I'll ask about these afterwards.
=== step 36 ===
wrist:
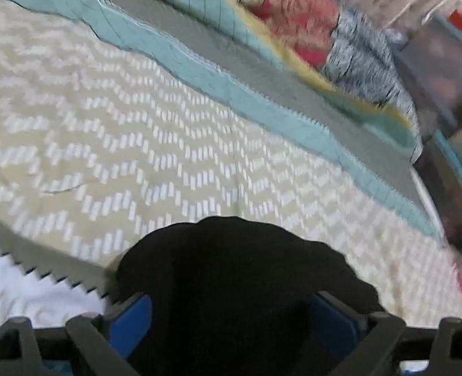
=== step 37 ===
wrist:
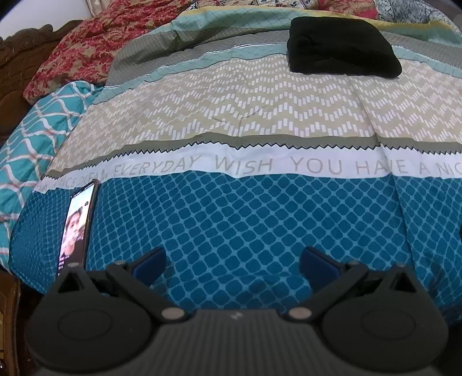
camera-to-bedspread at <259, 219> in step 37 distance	182 mm
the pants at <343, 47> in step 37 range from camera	261 mm
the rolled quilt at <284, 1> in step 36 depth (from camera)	579 mm
